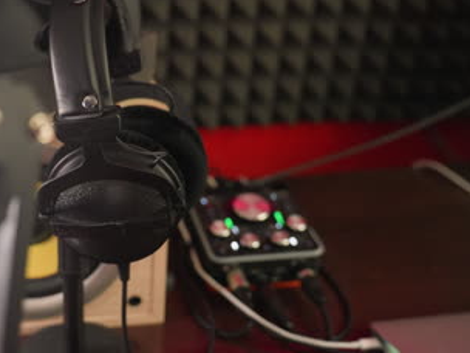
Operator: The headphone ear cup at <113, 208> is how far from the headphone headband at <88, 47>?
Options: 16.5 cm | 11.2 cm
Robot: 11.2 cm
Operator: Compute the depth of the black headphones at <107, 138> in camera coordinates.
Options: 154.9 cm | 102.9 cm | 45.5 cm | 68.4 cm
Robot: 68.4 cm
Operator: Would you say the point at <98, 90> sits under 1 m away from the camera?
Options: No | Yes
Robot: Yes
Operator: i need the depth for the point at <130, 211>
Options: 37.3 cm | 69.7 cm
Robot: 69.7 cm
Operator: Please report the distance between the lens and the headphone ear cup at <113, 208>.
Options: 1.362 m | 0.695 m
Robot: 0.695 m
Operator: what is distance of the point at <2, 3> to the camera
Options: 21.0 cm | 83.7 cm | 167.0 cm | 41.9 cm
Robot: 83.7 cm
